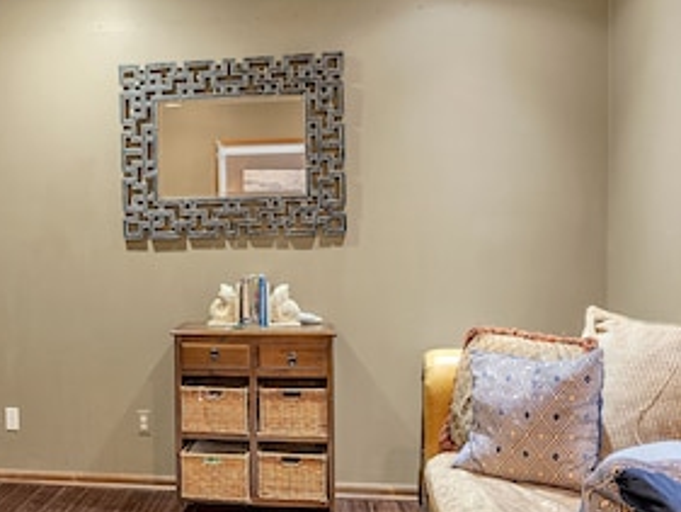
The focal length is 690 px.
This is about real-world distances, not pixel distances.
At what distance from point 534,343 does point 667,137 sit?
1003 millimetres

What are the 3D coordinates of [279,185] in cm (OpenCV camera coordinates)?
(-32, -35, 342)

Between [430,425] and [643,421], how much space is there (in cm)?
76

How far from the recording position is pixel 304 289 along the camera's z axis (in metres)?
3.46

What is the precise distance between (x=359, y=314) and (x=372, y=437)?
61 cm

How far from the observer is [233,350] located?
305cm

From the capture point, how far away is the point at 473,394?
8.23 feet

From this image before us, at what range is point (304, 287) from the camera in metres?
3.46

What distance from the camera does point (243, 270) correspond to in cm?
344

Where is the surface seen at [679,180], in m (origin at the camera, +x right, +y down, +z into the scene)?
(1.22, -0.28, 2.90)

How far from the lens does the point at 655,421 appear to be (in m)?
2.20

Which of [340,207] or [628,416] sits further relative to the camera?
[340,207]

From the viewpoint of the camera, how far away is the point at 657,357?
2.31 meters

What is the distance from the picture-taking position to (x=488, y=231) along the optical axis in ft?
11.6

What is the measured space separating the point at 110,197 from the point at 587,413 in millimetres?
2336

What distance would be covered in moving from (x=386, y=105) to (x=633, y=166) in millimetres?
1091

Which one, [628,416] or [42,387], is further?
[42,387]

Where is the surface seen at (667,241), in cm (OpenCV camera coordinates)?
(122, -5, 299)

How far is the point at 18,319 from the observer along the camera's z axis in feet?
11.2

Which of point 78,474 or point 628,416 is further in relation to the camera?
point 78,474

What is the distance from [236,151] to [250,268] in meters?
0.58
